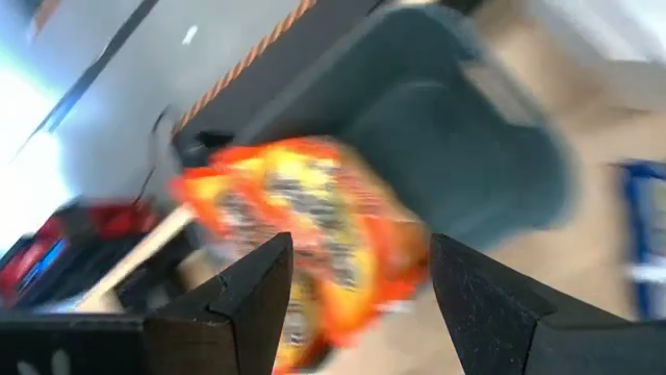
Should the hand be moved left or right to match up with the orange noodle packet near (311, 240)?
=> The answer is left.
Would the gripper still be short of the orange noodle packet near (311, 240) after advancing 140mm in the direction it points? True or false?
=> false
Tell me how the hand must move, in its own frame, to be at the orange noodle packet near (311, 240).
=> You'd move 23mm to the left, 29mm down and 59mm forward.
